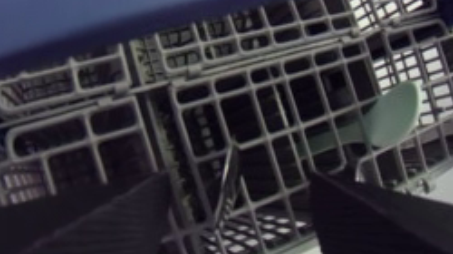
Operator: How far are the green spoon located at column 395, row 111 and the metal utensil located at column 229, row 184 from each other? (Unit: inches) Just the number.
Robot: 2.8
